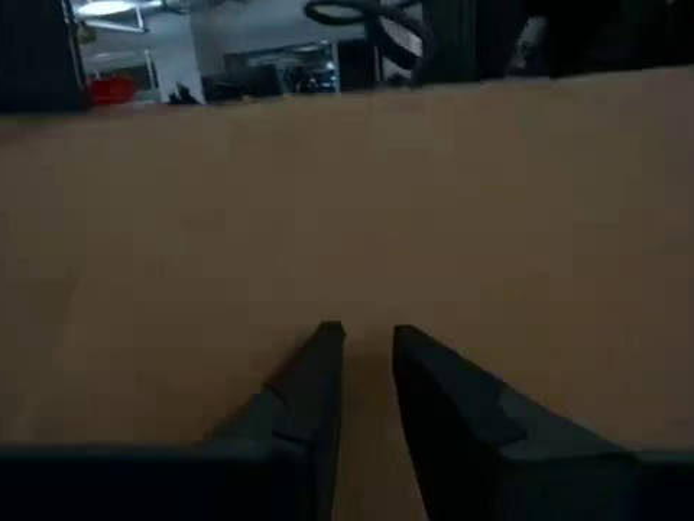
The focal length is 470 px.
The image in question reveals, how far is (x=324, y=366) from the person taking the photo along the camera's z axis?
8.1cm

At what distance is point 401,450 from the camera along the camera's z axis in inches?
4.52

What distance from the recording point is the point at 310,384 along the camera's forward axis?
0.242 ft

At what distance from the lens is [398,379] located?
3.92 inches

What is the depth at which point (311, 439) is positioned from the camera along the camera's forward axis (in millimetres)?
58

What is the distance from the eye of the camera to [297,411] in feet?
0.211

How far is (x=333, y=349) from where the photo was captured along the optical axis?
0.090 metres

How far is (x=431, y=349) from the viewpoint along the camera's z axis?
90 mm
